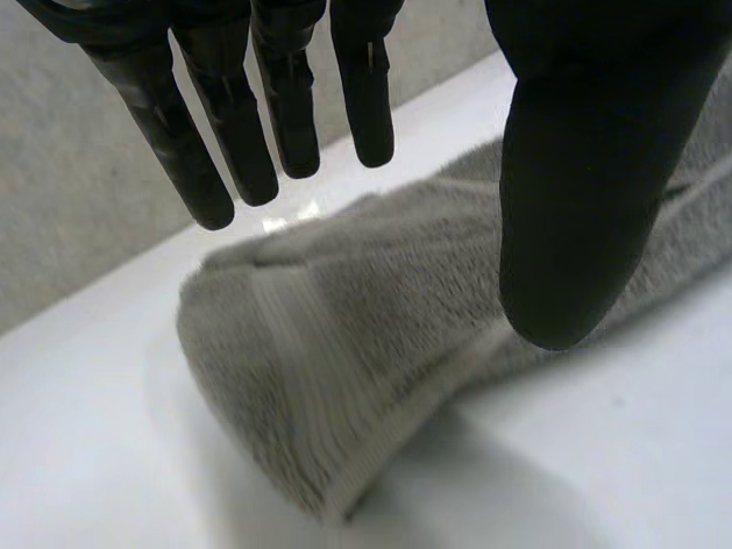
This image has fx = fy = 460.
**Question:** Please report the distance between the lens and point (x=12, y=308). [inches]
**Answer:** 20.7

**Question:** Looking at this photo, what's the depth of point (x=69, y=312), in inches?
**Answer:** 20.1

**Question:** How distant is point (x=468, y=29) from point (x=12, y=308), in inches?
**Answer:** 31.3

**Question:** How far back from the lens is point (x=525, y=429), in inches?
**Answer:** 11.0

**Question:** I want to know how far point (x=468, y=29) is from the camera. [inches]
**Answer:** 31.1

